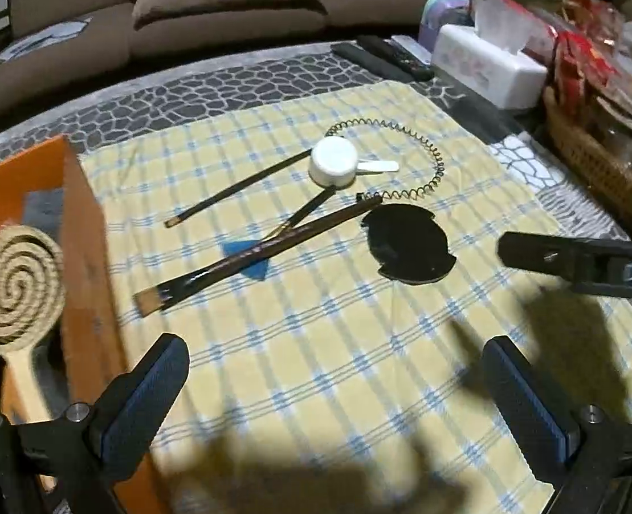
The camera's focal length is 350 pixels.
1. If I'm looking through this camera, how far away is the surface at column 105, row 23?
75.3cm
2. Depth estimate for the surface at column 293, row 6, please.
85.3cm
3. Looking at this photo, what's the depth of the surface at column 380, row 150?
36.6cm
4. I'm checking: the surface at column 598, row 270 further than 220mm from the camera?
no
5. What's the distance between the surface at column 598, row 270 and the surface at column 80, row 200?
30.8cm
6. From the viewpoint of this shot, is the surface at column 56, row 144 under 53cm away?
yes
